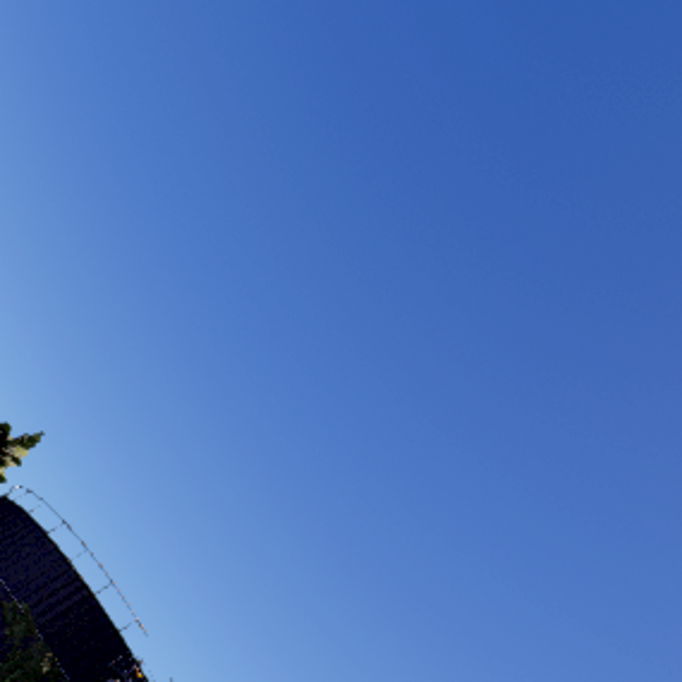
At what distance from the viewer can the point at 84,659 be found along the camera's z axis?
31618 mm

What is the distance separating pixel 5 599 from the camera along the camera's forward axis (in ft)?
104

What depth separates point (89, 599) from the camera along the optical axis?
32.9 meters

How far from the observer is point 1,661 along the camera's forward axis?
3002 centimetres

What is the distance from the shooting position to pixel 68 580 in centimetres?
3310

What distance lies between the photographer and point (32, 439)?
43.4 meters
